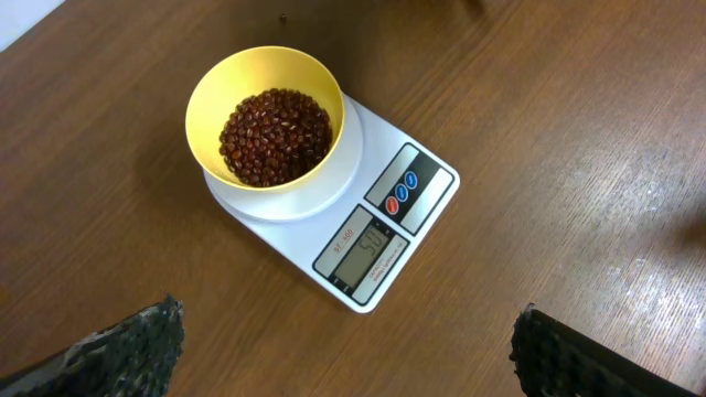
For the jaws to point directly at the yellow bowl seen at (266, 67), the camera frame direction is up.
Seen from the wrist camera, the white scale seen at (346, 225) is offset from the fingertips by 6 mm left.
Centering the tool tip on the display seen at (373, 240) calls for a sideways translation of 17 mm right.
The lateral offset of the yellow bowl from the gripper fingertips is 73 mm left.
